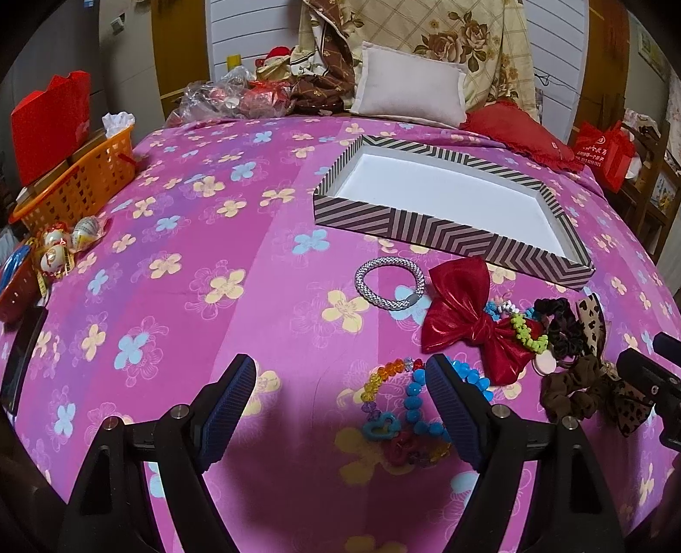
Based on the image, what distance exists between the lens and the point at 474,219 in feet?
0.973

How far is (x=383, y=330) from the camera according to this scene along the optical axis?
0.628ft

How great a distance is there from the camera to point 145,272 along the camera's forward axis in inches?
9.05

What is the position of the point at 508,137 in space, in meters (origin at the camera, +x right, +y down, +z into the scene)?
(0.481, -0.407, 0.577)

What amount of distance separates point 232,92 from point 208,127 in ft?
0.793

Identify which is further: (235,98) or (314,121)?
(235,98)

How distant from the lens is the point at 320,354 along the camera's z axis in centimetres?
17.8

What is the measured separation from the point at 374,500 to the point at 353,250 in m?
0.208

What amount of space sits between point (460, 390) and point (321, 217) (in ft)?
0.725

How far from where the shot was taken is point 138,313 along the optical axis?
194 millimetres

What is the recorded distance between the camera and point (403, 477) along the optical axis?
0.119m

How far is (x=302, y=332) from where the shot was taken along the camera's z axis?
18.9 cm

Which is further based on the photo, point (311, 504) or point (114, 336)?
point (114, 336)

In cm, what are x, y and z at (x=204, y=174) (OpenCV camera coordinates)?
(-22.9, -17.4, 38.4)

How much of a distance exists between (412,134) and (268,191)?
0.351m

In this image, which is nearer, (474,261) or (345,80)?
(474,261)

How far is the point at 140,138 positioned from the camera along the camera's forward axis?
1.091 metres

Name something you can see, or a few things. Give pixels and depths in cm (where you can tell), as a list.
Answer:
- red box (51, 127)
- green bead band (527, 334)
- striped tray (448, 232): 23.3 cm
- orange basket (77, 183)
- red bow (465, 319): 17.9 cm
- silver bracelet (389, 289)
